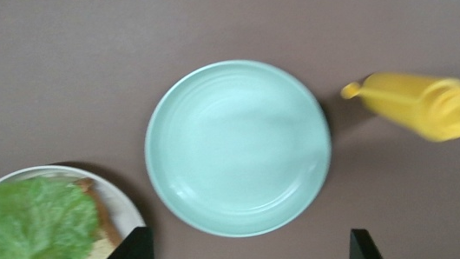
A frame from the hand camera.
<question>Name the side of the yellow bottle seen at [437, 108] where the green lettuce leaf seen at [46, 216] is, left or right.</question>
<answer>left</answer>
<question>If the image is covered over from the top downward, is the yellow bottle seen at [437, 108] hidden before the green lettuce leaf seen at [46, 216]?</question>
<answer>yes</answer>
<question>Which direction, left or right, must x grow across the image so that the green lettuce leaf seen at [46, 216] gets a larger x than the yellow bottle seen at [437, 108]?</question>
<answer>left</answer>
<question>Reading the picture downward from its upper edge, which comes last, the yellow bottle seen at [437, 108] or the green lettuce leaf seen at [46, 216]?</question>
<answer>the green lettuce leaf</answer>
